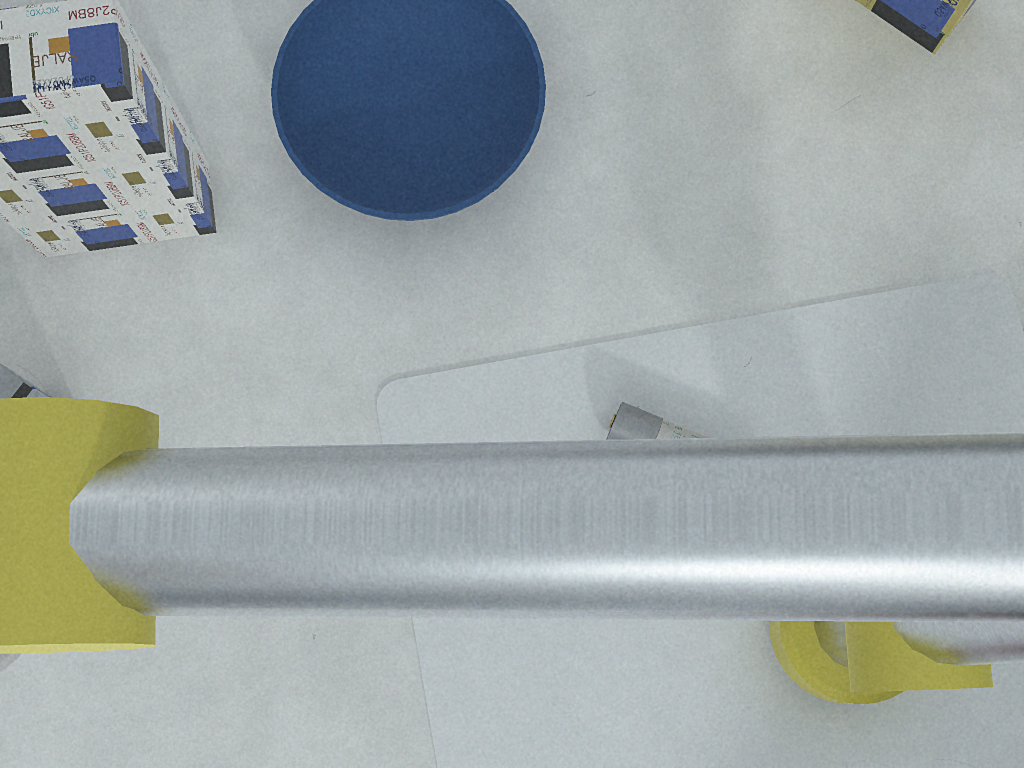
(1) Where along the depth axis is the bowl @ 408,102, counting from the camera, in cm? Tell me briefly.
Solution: Depth: 73.3 cm.
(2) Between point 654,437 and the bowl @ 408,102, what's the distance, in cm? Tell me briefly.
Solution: Looks like 21.8 cm.
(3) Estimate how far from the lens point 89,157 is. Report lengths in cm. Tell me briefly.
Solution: 60.6 cm or so.
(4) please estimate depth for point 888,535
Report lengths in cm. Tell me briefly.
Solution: Approximately 29.7 cm.
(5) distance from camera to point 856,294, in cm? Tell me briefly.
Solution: That's 71.7 cm.
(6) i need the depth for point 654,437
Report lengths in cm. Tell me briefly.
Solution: Close to 67.7 cm.
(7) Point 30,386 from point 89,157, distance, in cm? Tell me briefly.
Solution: Around 10.7 cm.
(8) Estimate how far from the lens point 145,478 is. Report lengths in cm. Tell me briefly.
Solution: 33.9 cm.
